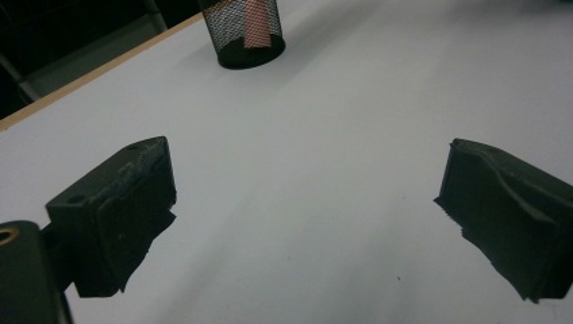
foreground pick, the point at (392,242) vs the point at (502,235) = the point at (502,235)
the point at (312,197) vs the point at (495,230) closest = the point at (495,230)
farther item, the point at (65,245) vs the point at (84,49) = the point at (84,49)
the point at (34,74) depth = 133.9cm
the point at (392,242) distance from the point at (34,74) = 175.6cm
